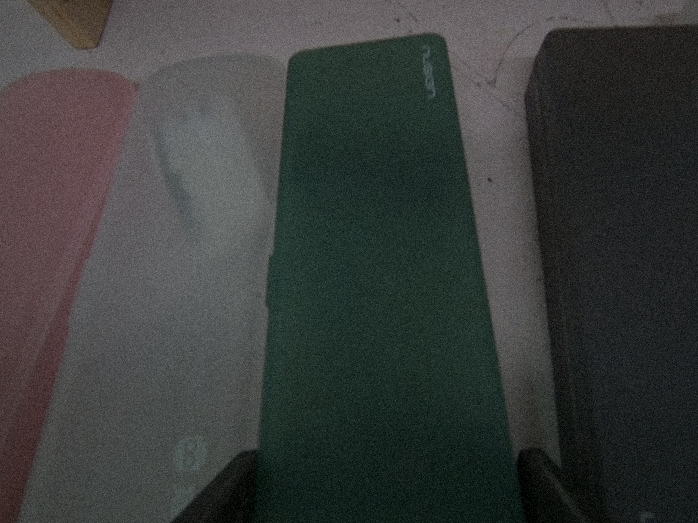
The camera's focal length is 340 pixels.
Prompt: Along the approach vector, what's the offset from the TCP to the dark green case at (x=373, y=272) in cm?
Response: 3.4

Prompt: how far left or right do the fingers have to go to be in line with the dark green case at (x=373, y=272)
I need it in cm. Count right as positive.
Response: -0.5

